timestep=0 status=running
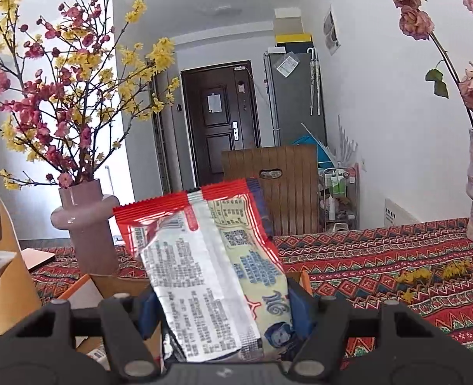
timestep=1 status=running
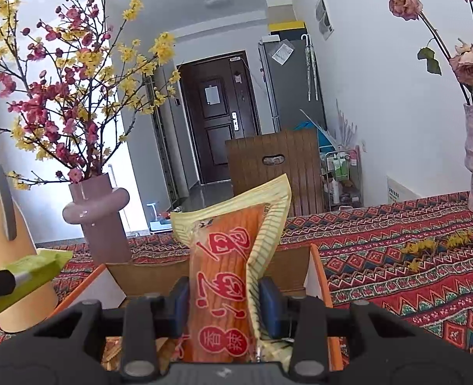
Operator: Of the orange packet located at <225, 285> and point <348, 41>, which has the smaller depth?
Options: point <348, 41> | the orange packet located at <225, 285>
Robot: the orange packet located at <225, 285>
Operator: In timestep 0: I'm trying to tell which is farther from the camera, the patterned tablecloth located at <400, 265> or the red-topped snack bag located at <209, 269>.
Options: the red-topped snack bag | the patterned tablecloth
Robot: the patterned tablecloth
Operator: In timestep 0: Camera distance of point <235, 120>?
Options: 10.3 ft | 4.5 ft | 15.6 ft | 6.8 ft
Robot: 15.6 ft
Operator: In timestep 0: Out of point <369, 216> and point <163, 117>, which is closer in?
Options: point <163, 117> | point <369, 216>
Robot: point <369, 216>
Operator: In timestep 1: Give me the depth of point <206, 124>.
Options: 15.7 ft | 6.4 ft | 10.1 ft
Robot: 15.7 ft
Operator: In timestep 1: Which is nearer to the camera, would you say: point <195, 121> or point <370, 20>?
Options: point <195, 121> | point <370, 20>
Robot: point <370, 20>
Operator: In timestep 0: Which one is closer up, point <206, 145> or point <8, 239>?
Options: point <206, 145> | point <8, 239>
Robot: point <8, 239>
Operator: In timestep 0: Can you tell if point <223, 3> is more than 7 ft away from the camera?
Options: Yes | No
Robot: Yes
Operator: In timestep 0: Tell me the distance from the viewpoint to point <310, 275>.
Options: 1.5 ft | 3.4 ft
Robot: 1.5 ft
